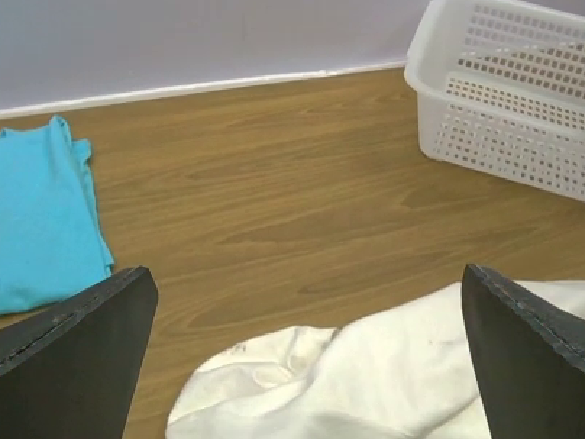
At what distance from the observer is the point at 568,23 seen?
2.178 ft

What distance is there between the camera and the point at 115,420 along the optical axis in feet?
0.418

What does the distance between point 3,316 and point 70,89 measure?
295 mm

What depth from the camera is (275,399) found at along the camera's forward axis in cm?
37.8

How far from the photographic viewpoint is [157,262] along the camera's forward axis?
1.628 ft

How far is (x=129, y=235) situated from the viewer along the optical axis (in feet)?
1.693

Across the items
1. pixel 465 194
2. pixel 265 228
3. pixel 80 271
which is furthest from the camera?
pixel 465 194

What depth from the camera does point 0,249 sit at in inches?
18.52

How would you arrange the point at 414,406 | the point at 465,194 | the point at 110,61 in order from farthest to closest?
the point at 110,61, the point at 465,194, the point at 414,406

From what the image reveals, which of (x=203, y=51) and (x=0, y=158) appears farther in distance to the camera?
(x=203, y=51)

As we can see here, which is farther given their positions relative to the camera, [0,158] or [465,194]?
[465,194]

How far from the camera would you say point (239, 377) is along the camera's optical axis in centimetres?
39.9

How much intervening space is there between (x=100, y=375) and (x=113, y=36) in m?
0.570

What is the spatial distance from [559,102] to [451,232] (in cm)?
30.7

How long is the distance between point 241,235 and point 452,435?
25.1 centimetres

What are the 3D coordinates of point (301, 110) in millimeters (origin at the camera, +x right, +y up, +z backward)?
(12, 128, -667)

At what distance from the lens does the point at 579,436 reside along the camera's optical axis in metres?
0.081

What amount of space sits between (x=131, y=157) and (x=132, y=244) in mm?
119

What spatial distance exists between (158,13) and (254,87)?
0.138 metres

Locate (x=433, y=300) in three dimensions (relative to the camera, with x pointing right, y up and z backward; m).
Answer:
(0.112, -0.064, -0.444)

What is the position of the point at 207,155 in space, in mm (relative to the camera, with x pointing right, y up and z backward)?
(-88, 67, -599)

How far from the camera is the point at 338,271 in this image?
1.654ft

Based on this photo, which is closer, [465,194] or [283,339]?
[283,339]
